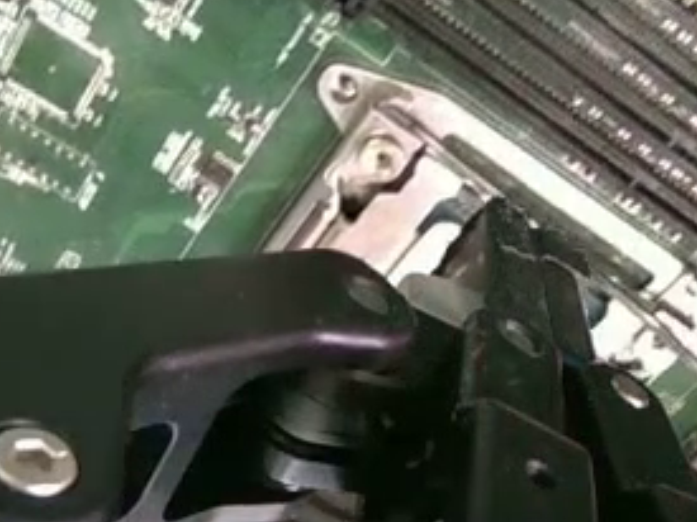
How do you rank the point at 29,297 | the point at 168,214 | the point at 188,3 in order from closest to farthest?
1. the point at 29,297
2. the point at 188,3
3. the point at 168,214

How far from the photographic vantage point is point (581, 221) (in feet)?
0.640

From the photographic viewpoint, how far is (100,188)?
20.7 centimetres

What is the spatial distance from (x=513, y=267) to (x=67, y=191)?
0.107 meters

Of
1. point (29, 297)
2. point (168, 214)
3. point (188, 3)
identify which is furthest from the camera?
point (168, 214)

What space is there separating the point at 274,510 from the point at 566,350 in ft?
0.144

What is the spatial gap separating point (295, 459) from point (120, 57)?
10.8cm

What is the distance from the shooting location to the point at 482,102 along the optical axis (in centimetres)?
18.6

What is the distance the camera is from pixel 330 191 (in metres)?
0.193

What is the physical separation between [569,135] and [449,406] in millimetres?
93

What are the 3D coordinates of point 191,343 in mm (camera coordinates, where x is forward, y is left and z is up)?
(91, 14, -7)

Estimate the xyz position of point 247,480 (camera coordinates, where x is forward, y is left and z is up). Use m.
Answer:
(0.107, 0.011, -0.023)

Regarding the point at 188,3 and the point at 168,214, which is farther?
the point at 168,214

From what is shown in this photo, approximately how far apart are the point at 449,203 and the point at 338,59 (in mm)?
34

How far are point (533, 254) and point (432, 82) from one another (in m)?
0.053

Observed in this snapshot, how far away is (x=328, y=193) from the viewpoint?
0.636 ft

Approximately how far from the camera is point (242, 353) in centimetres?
9.4

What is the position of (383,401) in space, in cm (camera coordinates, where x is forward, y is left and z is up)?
(10.9, -0.4, -1.5)

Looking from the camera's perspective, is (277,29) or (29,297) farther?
(277,29)

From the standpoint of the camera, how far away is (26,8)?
18.9cm

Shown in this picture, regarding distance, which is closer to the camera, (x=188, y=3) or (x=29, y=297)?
(x=29, y=297)

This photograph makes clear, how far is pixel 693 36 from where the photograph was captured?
17.2cm

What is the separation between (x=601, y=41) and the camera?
175 millimetres
